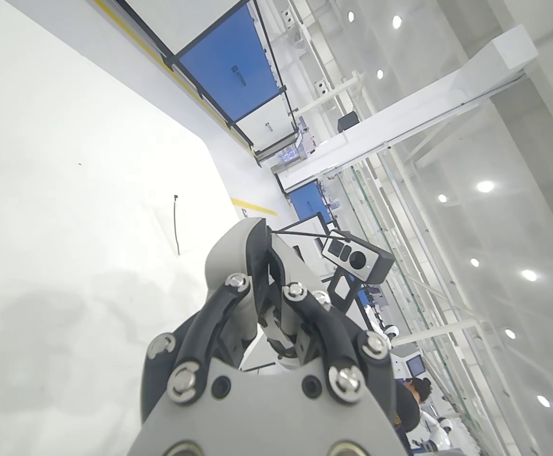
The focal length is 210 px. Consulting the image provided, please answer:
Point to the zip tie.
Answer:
(320, 235)

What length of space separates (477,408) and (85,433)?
6086mm

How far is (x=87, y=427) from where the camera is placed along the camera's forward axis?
0.174 m

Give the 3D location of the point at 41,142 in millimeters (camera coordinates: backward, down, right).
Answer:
(-208, -92, -252)

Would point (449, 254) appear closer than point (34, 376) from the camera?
No

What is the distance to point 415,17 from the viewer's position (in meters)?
2.883

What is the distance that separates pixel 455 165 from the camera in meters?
3.238

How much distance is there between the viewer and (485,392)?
404.5cm

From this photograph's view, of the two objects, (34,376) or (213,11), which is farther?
(213,11)

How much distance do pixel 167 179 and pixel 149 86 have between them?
4.442 feet

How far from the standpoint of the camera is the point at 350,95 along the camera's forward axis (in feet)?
12.881

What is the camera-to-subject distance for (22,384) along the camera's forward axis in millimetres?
148

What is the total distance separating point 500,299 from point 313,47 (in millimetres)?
5246

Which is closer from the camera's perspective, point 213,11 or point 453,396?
point 213,11

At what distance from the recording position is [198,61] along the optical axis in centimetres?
165.9

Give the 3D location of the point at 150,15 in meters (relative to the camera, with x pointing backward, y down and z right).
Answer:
(-1.314, -1.415, -0.842)

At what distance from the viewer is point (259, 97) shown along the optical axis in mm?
2181

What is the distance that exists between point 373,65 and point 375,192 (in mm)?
2223
